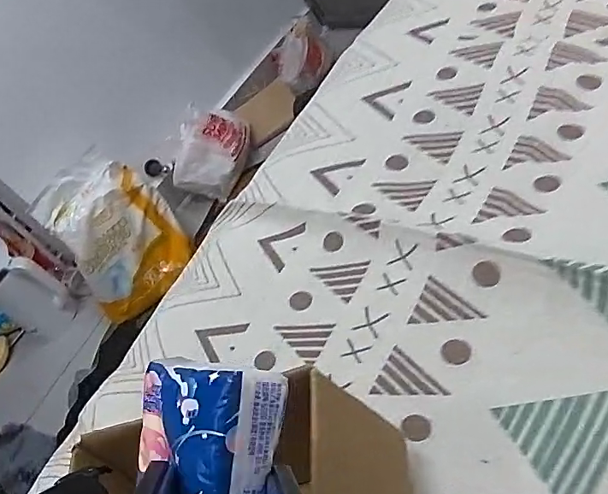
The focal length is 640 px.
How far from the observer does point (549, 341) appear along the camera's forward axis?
0.998 feet

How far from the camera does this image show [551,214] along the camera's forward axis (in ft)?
1.173

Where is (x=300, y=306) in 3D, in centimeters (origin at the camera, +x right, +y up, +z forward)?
(-0.2, -3.9, 41.8)

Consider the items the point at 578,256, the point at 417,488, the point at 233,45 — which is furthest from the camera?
the point at 233,45

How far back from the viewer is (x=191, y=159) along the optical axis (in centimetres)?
137.3

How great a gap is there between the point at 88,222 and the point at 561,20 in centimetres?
95.3

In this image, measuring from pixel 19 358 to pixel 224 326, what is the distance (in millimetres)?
1203

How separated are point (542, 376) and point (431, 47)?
12.35 inches

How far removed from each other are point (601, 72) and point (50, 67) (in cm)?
114.4

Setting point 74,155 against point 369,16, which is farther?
point 369,16

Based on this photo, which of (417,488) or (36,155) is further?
(36,155)

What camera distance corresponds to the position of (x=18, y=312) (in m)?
1.350

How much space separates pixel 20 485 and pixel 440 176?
110.2 cm

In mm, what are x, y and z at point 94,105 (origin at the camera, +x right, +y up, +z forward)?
(-446, 317, 1318)

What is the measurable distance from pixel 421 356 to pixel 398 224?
0.290 feet

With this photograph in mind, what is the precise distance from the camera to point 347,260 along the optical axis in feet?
1.365

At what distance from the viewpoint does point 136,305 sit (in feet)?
4.162

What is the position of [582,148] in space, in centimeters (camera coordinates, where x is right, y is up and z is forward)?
(17.6, 6.5, 37.4)

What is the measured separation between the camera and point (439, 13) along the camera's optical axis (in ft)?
1.781

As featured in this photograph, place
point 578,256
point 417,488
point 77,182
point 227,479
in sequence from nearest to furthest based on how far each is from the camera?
point 227,479, point 417,488, point 578,256, point 77,182

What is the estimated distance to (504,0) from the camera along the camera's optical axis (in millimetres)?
506

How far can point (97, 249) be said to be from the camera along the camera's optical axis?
47.21 inches
